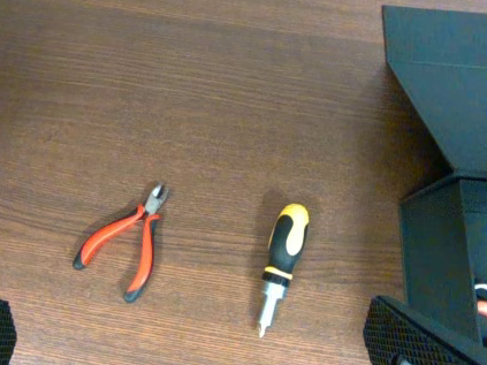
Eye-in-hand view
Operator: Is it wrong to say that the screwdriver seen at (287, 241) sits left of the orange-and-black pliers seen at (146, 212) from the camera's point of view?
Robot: Yes.
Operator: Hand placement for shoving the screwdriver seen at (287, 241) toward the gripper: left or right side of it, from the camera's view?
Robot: Right.
